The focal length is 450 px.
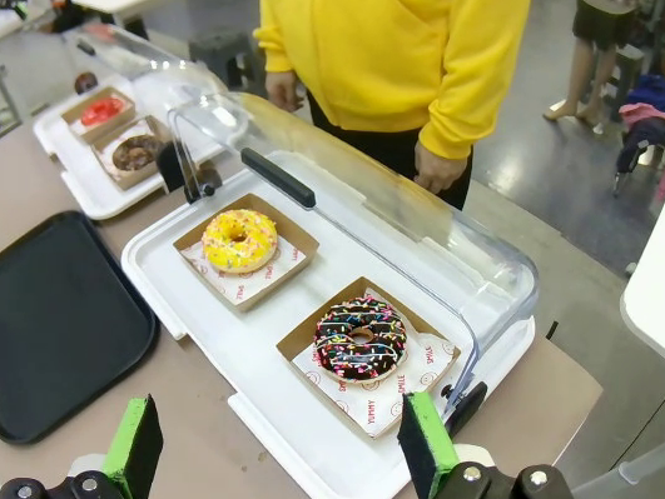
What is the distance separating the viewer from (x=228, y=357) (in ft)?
1.569

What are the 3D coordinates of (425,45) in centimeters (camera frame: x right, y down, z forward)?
(13.3, -28.8, 59.0)

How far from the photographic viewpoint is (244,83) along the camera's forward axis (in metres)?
2.305

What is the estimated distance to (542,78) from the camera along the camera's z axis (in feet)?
8.122

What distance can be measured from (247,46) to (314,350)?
2.157 m

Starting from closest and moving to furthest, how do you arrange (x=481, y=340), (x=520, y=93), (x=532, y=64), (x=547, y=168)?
1. (x=481, y=340)
2. (x=547, y=168)
3. (x=520, y=93)
4. (x=532, y=64)

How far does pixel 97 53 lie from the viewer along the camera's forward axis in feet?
2.016

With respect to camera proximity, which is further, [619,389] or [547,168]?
[547,168]

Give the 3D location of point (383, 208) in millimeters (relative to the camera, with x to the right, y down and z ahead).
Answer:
(43, -35, 380)

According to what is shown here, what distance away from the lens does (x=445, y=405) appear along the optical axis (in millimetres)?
392

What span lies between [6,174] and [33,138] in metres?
0.124

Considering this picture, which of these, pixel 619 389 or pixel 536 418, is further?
pixel 619 389

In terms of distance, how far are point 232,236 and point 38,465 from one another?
370 millimetres

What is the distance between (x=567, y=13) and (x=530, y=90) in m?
1.820

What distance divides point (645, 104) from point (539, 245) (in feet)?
2.680

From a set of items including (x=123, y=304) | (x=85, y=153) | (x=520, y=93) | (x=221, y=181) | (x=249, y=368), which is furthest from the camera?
(x=520, y=93)

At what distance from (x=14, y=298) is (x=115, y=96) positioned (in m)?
0.515

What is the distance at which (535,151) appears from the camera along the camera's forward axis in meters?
2.000

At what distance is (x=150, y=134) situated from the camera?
76.3cm

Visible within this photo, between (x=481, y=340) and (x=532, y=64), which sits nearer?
(x=481, y=340)

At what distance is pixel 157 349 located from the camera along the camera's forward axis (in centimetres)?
49.1

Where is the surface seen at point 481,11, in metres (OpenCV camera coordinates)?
(0.192, -0.301, 0.500)

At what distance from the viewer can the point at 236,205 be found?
60.2 cm
